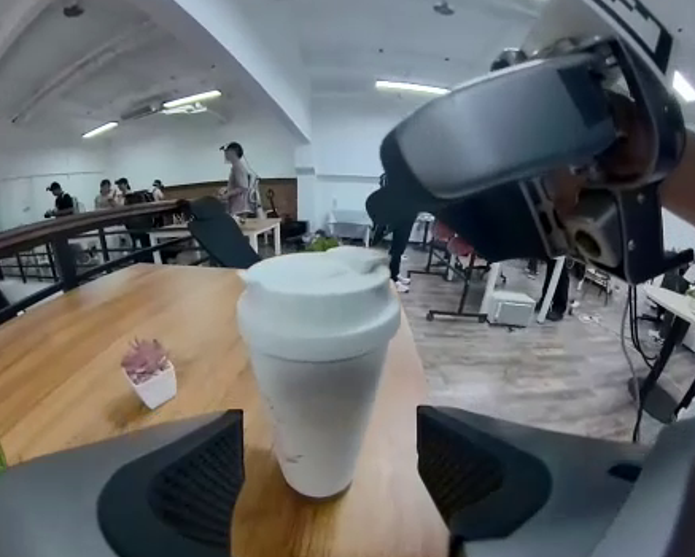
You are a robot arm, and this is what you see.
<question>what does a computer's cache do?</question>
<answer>It keeps recently or often used data in fast storage so it can be reached quicker.</answer>
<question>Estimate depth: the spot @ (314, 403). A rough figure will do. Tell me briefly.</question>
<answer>I'd say 0.10m.</answer>
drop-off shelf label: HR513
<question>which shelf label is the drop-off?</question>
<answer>HR513</answer>
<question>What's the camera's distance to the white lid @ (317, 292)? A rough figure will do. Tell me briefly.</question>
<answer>That's 0.09m.</answer>
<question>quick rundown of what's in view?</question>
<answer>A white lidded cup and a small potted plant on a wooden table, gripper fingers, a dark robot part at upper right, and people and tables in the background.</answer>
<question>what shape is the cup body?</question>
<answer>It's a round tapered cylinder, wider at the top than at the base.</answer>
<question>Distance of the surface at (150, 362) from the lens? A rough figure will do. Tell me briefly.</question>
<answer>I'd say 0.21m.</answer>
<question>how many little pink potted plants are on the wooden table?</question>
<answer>just one</answer>
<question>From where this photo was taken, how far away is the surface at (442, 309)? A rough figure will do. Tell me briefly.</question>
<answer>Somewhere near 2.39m.</answer>
